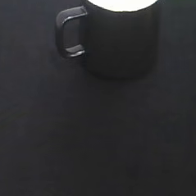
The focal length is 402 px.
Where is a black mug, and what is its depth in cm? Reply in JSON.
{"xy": [116, 20], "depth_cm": 38.5}
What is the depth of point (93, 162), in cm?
35.8
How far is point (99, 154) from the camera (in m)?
0.364
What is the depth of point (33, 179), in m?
0.345
